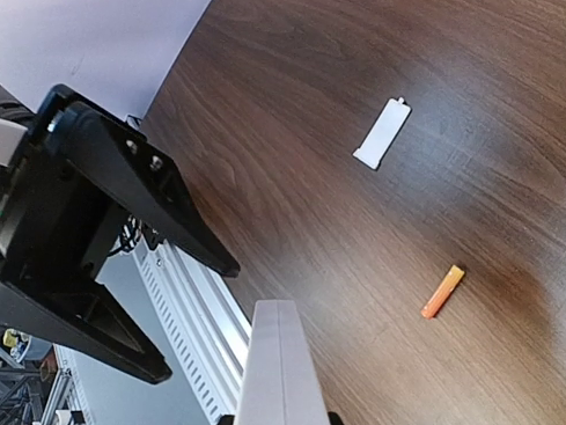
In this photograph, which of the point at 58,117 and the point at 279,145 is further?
the point at 279,145

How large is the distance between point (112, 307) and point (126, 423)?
48.6 cm

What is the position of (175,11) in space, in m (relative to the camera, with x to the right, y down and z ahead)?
(-0.181, -0.345, 0.594)

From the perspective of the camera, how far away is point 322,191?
0.362m

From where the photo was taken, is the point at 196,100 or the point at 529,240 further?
the point at 196,100

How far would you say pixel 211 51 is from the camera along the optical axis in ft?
1.803

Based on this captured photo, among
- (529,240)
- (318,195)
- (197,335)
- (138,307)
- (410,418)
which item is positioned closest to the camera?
(529,240)

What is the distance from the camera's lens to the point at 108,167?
0.427 feet

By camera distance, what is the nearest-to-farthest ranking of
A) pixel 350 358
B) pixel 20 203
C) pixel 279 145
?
1. pixel 20 203
2. pixel 350 358
3. pixel 279 145

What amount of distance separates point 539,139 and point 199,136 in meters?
0.415

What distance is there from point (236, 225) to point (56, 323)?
308mm

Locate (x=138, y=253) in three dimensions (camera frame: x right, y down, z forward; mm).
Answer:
(-222, 62, 572)

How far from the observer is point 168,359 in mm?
473

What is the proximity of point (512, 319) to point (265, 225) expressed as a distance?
0.830 feet

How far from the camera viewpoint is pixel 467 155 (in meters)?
0.275

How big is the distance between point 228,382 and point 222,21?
0.503m

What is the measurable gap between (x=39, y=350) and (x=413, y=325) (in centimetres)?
190.6

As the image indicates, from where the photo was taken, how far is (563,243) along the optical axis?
0.215 m

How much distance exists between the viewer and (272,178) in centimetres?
40.9

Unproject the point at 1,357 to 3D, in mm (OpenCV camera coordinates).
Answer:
(-2452, 1254, 2649)

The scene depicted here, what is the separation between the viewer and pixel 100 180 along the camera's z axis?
13.1cm

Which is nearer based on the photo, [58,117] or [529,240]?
[58,117]

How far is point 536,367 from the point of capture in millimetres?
210
